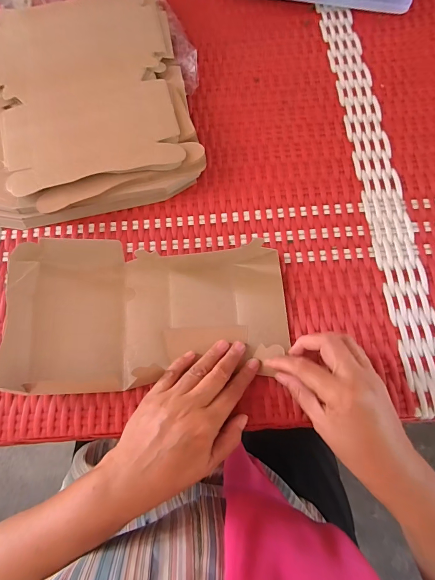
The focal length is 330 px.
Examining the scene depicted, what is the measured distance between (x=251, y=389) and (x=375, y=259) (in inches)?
7.79

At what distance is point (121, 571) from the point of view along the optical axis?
23.5 centimetres

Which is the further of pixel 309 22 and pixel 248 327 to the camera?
pixel 309 22

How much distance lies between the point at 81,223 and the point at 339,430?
0.34 m

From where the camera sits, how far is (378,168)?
1.375 ft

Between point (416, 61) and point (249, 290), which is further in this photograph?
point (416, 61)

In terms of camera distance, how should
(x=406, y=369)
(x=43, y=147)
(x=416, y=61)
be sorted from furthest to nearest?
(x=416, y=61) → (x=43, y=147) → (x=406, y=369)

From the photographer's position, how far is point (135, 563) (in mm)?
241

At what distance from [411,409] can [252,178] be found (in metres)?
0.30

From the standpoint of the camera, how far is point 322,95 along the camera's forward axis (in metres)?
0.45

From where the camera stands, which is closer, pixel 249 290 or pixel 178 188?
pixel 249 290

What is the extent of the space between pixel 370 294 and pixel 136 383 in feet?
0.85

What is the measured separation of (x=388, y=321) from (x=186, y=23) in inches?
19.30

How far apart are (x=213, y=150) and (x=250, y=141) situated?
47 millimetres

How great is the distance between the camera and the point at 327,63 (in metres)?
0.47

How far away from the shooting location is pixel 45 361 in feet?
0.99

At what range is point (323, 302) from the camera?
0.36 meters

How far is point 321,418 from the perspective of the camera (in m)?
0.28

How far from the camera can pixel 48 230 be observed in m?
0.38

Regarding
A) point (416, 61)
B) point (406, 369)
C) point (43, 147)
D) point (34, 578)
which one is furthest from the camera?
point (416, 61)

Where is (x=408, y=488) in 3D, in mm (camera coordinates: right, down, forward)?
(145, 153, 261)

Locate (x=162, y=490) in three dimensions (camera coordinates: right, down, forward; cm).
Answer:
(-4.6, 16.2, 25.6)

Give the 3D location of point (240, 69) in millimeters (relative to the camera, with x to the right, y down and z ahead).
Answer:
(28, -297, 465)
